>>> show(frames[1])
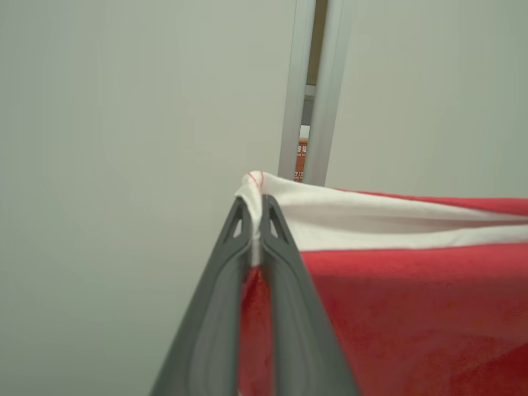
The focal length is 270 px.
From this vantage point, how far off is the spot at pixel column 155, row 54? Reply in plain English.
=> I'd say 36.4 cm.
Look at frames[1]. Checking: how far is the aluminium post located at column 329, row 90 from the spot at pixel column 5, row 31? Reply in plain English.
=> I get 46.7 cm.
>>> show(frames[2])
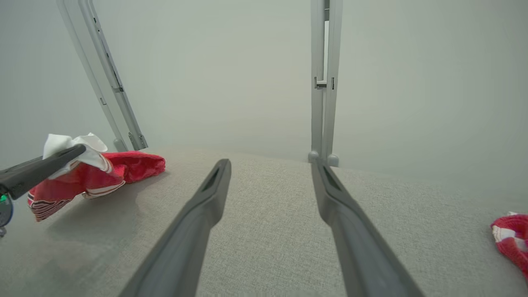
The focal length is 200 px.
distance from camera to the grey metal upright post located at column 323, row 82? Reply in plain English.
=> Its depth is about 62.5 cm.
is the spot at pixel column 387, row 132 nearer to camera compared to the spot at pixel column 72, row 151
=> no
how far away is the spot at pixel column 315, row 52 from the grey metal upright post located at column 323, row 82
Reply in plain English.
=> Around 9.1 cm, point to point.
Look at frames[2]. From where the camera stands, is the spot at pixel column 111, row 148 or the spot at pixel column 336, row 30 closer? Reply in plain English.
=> The spot at pixel column 336, row 30 is closest.
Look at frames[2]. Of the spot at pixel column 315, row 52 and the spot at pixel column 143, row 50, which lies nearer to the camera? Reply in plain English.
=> The closer one is the spot at pixel column 315, row 52.
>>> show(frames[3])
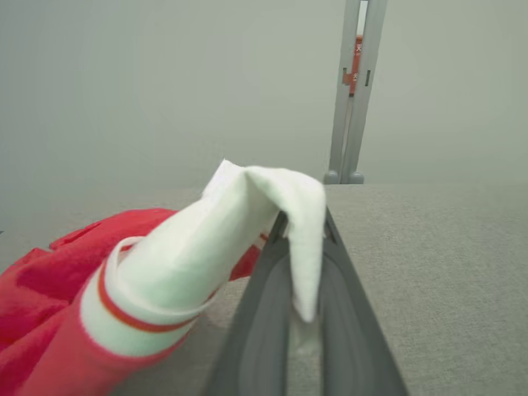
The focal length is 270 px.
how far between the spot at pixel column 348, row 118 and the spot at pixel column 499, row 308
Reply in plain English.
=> 51.7 cm
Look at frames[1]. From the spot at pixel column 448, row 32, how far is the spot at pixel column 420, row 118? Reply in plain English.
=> My estimate is 14.8 cm.
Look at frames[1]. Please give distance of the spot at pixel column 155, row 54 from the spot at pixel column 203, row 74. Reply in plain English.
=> Straight line: 7.4 cm.
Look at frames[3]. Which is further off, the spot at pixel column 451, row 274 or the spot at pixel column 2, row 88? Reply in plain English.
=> The farther one is the spot at pixel column 2, row 88.
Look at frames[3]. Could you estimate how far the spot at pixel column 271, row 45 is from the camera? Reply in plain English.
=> About 55.5 cm from the camera.
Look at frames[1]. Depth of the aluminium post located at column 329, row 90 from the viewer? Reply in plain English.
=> It's roughly 43.1 cm from the lens.
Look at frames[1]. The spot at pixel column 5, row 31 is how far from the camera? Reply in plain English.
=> The spot at pixel column 5, row 31 sits about 31.4 cm away.
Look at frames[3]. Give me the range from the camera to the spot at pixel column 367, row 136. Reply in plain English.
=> Looks like 65.2 cm.
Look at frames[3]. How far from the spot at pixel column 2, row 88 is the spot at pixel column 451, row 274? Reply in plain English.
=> The distance is about 88.8 cm.
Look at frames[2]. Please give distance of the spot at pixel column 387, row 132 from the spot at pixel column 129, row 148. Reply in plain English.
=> Roughly 123.0 cm.
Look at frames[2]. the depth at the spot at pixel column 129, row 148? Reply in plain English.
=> Somewhere near 112.1 cm.
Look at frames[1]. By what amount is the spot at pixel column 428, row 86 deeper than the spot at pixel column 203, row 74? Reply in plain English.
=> About 7.7 cm further away.
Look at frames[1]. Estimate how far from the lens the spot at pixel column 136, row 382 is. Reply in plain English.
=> Depth: 50.3 cm.
